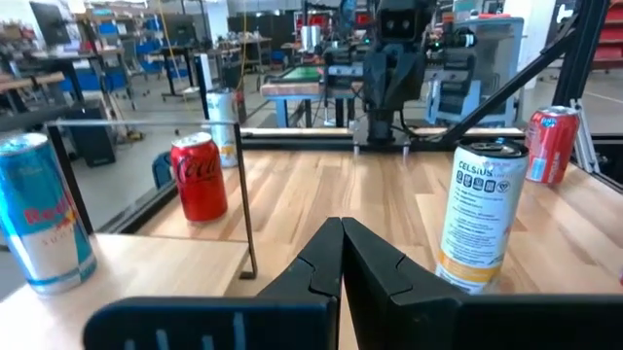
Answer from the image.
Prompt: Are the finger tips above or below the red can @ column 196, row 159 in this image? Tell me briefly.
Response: The finger tips appear below the red can @ column 196, row 159 in the image.

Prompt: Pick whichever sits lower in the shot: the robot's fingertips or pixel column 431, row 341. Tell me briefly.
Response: In the shot, pixel column 431, row 341 appears lower than the robot's fingertips.

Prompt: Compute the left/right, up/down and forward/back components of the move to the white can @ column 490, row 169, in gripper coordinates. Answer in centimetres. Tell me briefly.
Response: Go 13.0 cm right, 2.4 cm down and 14.1 cm forward.

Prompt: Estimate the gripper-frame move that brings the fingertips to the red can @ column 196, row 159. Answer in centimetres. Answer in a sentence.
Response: Move the gripper 17.0 cm left, 6.7 cm down and 31.2 cm forward.

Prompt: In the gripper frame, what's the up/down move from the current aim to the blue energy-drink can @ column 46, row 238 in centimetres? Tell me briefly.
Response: About 8.3 cm down.

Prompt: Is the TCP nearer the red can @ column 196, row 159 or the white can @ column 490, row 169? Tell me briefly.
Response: Looks like the white can.

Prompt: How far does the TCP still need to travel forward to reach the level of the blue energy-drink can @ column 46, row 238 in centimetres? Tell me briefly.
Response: Something like 13.3 cm.

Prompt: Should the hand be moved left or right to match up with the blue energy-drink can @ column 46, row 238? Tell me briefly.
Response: The answer is left.

